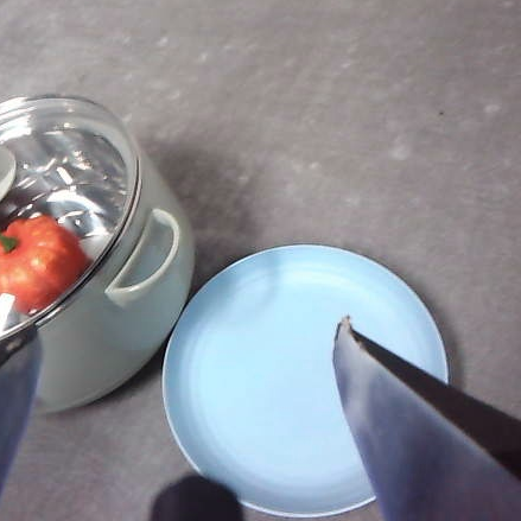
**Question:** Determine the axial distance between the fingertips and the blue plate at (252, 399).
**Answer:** 21.2 centimetres from the fingertips.

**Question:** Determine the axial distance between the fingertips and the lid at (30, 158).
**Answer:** 35.5 centimetres from the fingertips.

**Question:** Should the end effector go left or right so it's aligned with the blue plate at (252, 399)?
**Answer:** That's right.

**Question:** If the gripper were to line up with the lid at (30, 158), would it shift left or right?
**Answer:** Should be left.

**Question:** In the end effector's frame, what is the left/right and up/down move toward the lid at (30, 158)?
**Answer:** Shift 14.0 centimetres to the left and 3.7 centimetres down.

